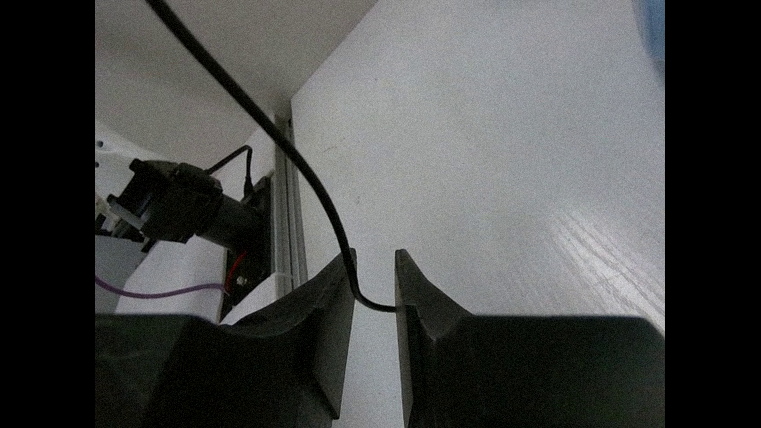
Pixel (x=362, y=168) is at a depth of 37.5 cm.
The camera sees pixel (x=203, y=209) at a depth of 39.5 cm.
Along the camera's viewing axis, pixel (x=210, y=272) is 52.1 cm out.
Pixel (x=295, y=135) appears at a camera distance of 55.7 cm.
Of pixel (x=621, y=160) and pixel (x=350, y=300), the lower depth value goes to pixel (x=350, y=300).
